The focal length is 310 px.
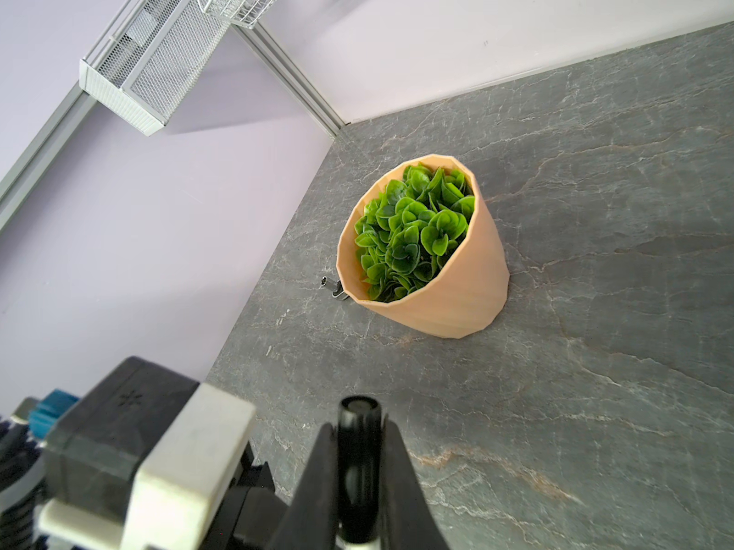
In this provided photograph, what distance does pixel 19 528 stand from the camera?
91 mm

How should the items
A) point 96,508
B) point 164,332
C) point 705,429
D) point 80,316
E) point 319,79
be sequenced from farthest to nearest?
point 319,79
point 164,332
point 80,316
point 705,429
point 96,508

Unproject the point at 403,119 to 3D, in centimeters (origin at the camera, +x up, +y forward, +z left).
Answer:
(26.5, 55.5, -6.6)

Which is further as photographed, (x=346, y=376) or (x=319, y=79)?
(x=319, y=79)

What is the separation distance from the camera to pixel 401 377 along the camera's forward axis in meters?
0.34

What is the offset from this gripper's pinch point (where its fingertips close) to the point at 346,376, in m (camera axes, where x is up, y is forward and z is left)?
(-0.071, 0.294, 0.021)

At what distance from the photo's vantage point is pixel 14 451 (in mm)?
90

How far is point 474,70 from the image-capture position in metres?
0.47

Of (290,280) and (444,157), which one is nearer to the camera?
(444,157)

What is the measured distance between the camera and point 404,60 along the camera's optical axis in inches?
20.12

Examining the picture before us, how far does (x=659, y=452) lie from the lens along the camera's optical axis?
202mm

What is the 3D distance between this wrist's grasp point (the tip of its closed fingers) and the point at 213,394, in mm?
47

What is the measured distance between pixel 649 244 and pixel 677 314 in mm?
55

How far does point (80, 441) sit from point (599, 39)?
0.52 meters

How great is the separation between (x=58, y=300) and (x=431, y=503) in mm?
614

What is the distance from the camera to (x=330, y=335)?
17.24 inches

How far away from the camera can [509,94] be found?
415 millimetres

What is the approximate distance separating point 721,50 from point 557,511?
1.261ft

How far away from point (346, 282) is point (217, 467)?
0.651 feet

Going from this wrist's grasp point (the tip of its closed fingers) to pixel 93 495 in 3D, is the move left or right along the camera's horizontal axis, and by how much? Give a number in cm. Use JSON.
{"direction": "left", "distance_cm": 6.7}

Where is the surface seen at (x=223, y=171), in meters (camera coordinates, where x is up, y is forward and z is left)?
(0.198, 0.609, 0.292)

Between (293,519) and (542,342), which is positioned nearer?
(293,519)

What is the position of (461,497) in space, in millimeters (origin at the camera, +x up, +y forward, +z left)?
(-168, 259, -76)

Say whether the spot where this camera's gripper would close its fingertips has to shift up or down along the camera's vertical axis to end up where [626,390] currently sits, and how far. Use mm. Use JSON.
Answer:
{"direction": "down", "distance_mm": 27}

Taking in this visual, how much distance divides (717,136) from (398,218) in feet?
0.85

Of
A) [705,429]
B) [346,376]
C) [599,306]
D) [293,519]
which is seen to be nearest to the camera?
[293,519]

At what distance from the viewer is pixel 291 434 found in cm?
40.7
